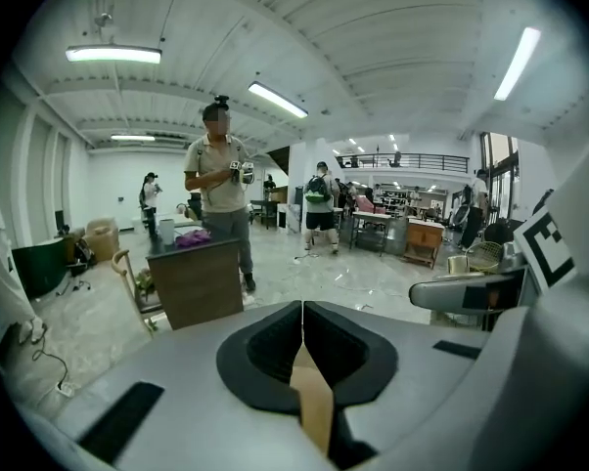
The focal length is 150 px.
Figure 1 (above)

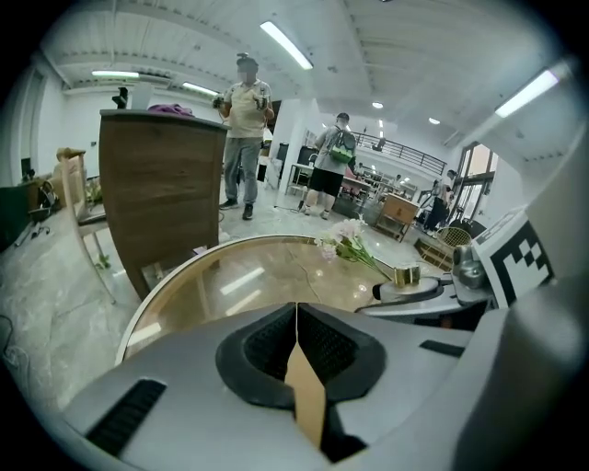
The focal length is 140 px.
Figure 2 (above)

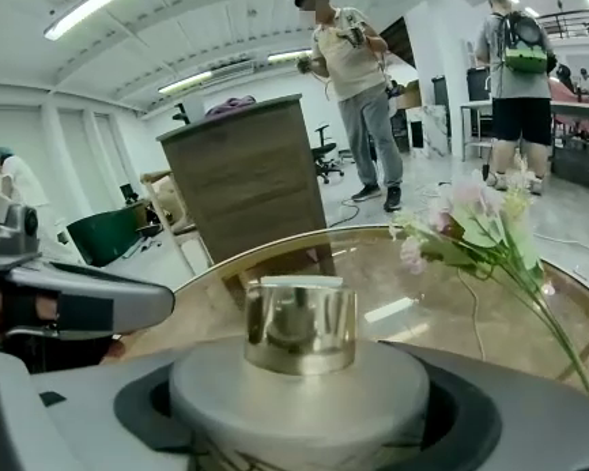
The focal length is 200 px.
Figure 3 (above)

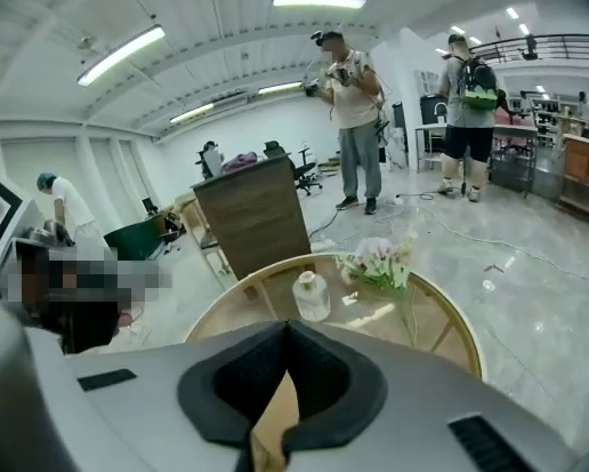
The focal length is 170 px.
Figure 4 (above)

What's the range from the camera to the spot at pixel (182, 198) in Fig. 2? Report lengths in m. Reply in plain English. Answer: The camera is separated from the spot at pixel (182, 198) in Fig. 2 by 0.44 metres.
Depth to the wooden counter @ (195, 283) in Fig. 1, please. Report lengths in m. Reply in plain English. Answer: The wooden counter @ (195, 283) in Fig. 1 has a depth from the camera of 0.68 metres.
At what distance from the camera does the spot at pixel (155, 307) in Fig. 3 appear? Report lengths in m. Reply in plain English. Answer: Seen from the camera, the spot at pixel (155, 307) in Fig. 3 lies at a depth of 0.11 metres.
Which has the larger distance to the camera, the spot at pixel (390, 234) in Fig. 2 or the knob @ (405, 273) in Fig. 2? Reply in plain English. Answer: Out of the spot at pixel (390, 234) in Fig. 2 and the knob @ (405, 273) in Fig. 2, the one further from the camera is the spot at pixel (390, 234) in Fig. 2.
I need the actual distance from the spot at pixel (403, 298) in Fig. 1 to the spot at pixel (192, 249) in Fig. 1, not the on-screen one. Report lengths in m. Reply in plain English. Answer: The spot at pixel (403, 298) in Fig. 1 and the spot at pixel (192, 249) in Fig. 1 are 1.98 metres apart.
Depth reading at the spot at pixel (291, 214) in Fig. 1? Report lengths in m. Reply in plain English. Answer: Along the camera's viewing axis, the spot at pixel (291, 214) in Fig. 1 is 3.75 metres out.
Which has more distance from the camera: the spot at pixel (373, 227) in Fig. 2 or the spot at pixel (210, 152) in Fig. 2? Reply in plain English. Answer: Of the spot at pixel (210, 152) in Fig. 2 and the spot at pixel (373, 227) in Fig. 2, the more remote from the camera is the spot at pixel (373, 227) in Fig. 2.
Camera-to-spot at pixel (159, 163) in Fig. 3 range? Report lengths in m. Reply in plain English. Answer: The estimated depth of the spot at pixel (159, 163) in Fig. 3 from the camera is 4.60 metres.
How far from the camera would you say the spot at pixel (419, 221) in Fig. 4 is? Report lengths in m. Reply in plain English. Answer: The range from the camera to the spot at pixel (419, 221) in Fig. 4 is 1.31 metres.
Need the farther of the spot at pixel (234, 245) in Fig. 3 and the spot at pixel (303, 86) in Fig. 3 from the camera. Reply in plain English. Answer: Ranking the spot at pixel (234, 245) in Fig. 3 and the spot at pixel (303, 86) in Fig. 3 by depth, the farther comes out as the spot at pixel (303, 86) in Fig. 3.
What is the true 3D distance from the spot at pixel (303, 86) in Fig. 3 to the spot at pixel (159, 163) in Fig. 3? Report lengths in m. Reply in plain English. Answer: The distance of the spot at pixel (303, 86) in Fig. 3 from the spot at pixel (159, 163) in Fig. 3 is about 4.10 metres.
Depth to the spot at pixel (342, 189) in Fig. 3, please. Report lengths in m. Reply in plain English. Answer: The distance between the lens and the spot at pixel (342, 189) in Fig. 3 is 2.17 metres.
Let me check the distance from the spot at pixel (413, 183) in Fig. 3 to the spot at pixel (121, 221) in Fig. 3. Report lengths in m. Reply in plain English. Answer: Measured point to point, the spot at pixel (413, 183) in Fig. 3 and the spot at pixel (121, 221) in Fig. 3 are 3.68 metres apart.
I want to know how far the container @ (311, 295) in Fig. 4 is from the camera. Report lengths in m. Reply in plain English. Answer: The estimated depth of the container @ (311, 295) in Fig. 4 from the camera is 0.32 metres.
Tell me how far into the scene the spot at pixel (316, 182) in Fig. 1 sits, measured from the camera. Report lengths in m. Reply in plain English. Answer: Along the camera's viewing axis, the spot at pixel (316, 182) in Fig. 1 is 2.27 metres out.
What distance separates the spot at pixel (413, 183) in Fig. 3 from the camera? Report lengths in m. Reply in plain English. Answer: Seen from the camera, the spot at pixel (413, 183) in Fig. 3 lies at a depth of 1.82 metres.
